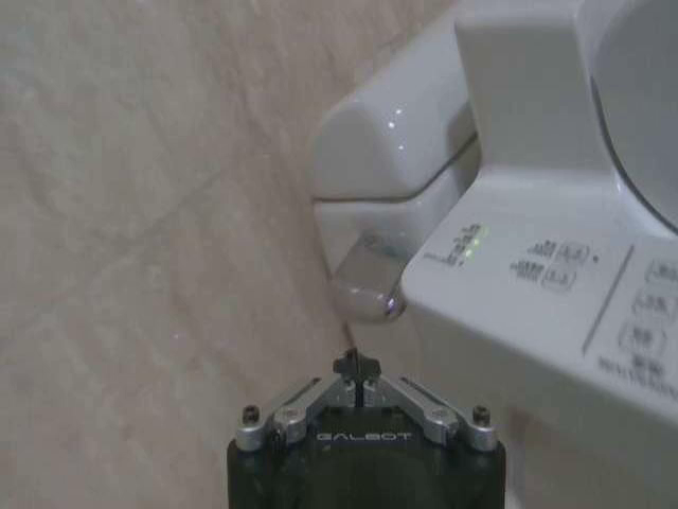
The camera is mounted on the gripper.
<question>Find the difference in distance from the camera, point (534, 238) versus point (301, 429). (Unit: inches)</question>
<answer>It's 3.7 in farther away.</answer>
<question>Which lies at the greater depth: point (487, 309) or point (257, 471)?</question>
<answer>That would be point (487, 309).</answer>
<question>Find the distance between point (565, 217) and the camera. (Unit: inches)</question>
<answer>Maybe 8.6 in.</answer>
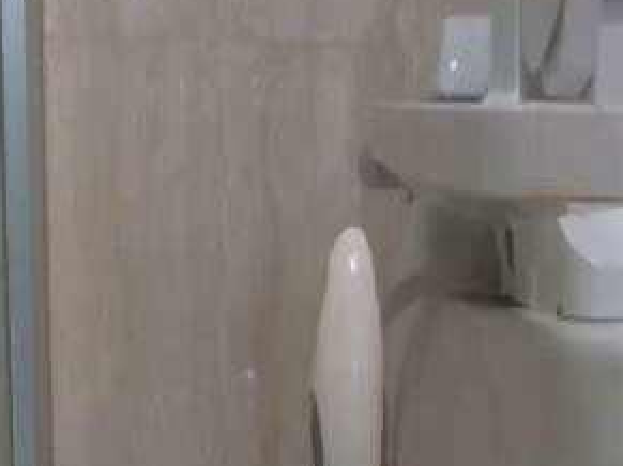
<question>Find the difference in distance from the camera, point (170, 26) versus point (600, 43). (Unit: inches)</question>
<answer>It's 9.9 in farther away.</answer>
<question>Which lies at the greater depth: point (168, 116) or point (480, 169)?</question>
<answer>That would be point (168, 116).</answer>
<question>Find the distance between point (31, 370) and the camera. (Unit: inches)</question>
<answer>Maybe 23.8 in.</answer>
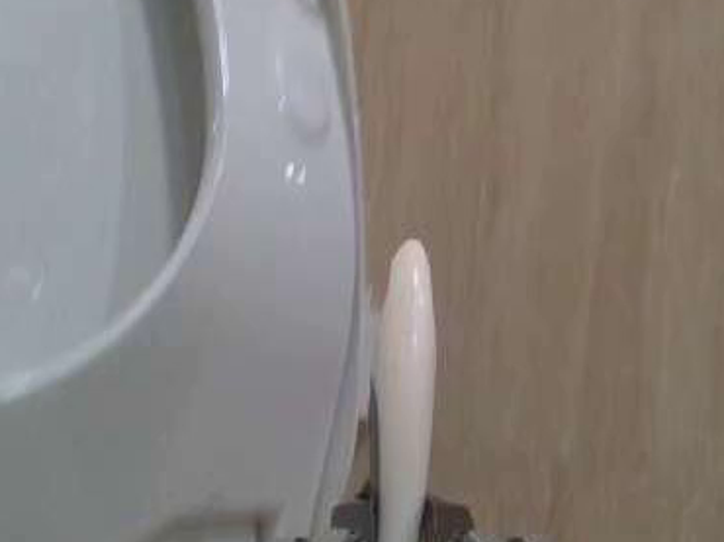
<question>Which lies at the greater depth: point (208, 478) or point (2, 501)?</question>
<answer>That would be point (208, 478).</answer>
<question>Find the distance between point (12, 507) and the camera. (Unit: inches)</question>
<answer>Maybe 8.8 in.</answer>
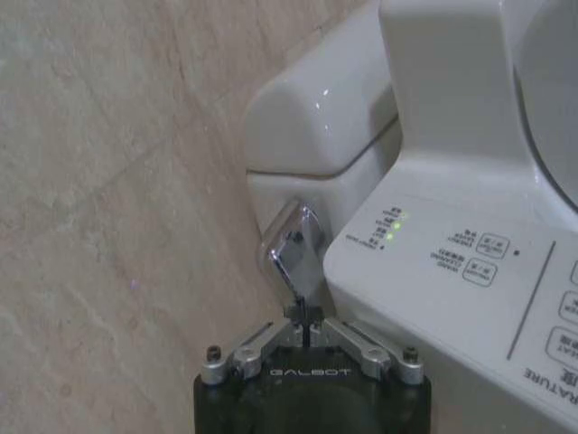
<question>Which lies at the greater depth: the button panel located at (470, 299) or the tank located at (321, 117)?</question>
<answer>That would be the tank.</answer>
<question>Find the distance between point (442, 39) and the camera. (Unit: inches)</question>
<answer>Maybe 7.2 in.</answer>
